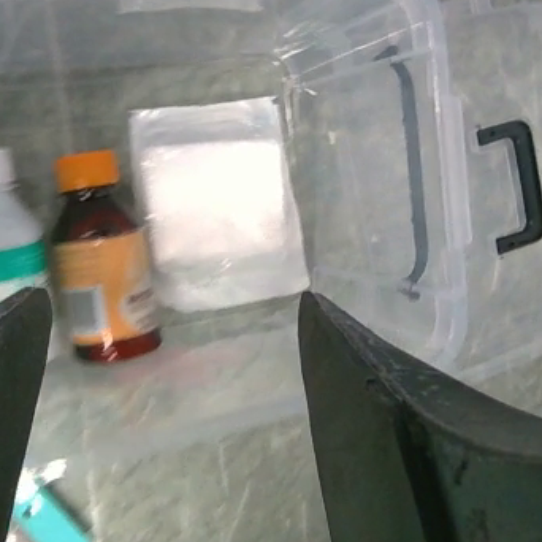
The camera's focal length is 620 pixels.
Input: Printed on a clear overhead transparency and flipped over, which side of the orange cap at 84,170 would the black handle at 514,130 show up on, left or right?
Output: Left.
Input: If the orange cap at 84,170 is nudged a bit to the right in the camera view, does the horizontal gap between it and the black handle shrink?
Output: Yes.
